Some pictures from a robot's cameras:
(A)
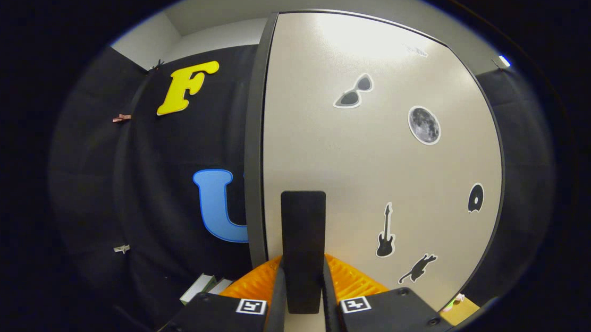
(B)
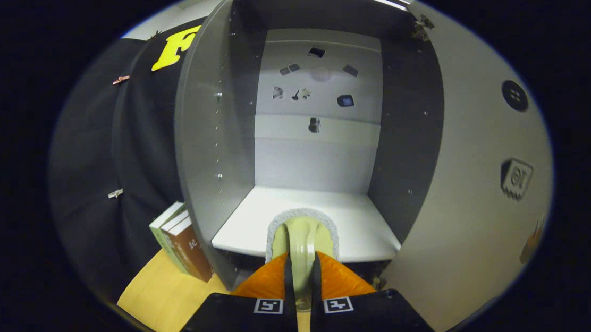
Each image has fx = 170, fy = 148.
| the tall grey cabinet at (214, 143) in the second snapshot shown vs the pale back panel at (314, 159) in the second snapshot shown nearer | tall grey cabinet |
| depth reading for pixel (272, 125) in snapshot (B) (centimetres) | 47 |
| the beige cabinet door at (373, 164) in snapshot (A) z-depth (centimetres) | 14 |
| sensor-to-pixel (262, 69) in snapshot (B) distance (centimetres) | 43 |
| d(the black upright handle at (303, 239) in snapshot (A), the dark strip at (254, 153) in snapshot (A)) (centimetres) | 10 |
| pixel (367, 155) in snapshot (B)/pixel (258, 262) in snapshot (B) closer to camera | pixel (258, 262) in snapshot (B) |
